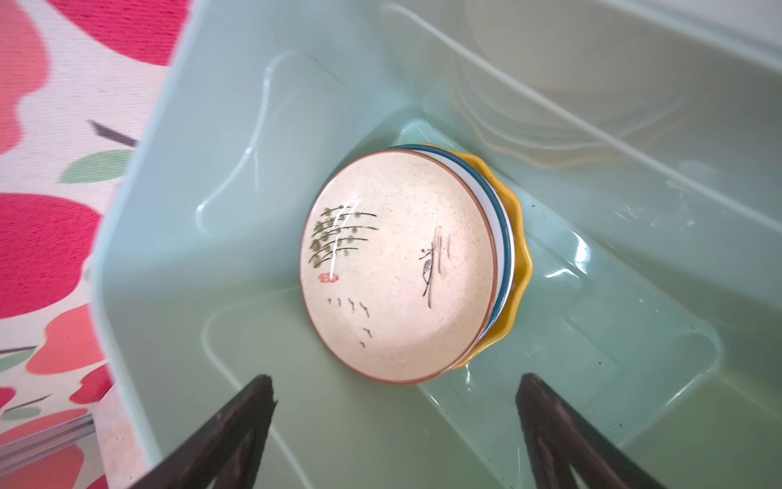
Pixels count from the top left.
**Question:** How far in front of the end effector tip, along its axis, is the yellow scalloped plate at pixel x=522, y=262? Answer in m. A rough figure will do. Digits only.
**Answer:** 0.12

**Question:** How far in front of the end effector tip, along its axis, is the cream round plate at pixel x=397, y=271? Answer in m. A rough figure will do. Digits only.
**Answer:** 0.14

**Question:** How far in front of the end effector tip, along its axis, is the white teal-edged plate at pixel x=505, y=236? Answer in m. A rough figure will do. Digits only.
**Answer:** 0.12

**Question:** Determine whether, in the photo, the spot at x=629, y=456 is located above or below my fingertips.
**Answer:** below

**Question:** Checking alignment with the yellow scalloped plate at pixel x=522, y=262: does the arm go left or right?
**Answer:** right

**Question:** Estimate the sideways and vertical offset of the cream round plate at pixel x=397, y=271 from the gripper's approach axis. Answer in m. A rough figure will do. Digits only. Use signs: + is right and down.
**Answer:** 0.01, 0.05

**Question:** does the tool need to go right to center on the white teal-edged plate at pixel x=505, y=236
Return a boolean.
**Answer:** true

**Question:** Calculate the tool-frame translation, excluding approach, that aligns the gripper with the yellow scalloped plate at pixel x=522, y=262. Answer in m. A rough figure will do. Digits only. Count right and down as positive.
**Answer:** 0.10, 0.03

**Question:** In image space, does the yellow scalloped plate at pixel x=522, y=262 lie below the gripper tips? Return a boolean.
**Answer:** false

